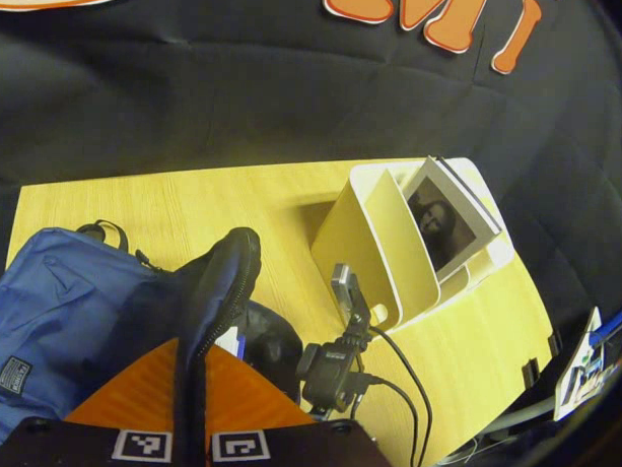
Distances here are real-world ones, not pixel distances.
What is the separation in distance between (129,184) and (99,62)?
30.9cm

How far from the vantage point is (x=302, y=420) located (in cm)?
8.8

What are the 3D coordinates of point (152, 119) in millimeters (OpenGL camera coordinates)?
(-225, 197, -413)

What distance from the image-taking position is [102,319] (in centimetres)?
30.1

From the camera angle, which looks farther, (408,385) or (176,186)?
(176,186)

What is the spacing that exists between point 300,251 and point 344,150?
0.971ft

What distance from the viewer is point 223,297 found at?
0.460ft

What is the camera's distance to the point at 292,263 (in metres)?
0.565

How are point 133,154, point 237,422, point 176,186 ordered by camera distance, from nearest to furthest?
point 237,422 < point 133,154 < point 176,186

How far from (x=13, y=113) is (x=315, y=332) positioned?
1.917 feet

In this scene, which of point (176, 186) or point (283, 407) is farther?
point (176, 186)

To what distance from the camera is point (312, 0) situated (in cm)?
31.6

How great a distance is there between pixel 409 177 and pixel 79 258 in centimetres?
54.4

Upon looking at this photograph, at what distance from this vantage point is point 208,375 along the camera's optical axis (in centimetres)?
10.7

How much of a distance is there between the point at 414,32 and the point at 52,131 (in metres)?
0.615

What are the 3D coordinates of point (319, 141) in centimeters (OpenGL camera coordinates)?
(2.6, 20.9, -64.7)

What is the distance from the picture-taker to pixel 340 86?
505 millimetres

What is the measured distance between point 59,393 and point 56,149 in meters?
0.416

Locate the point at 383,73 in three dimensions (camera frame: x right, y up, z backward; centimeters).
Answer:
(15.5, 30.4, -50.9)

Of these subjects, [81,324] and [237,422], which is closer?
[237,422]

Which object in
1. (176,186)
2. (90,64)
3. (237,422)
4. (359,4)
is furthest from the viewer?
(176,186)

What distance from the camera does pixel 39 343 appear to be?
0.790ft

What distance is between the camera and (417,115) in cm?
69.0
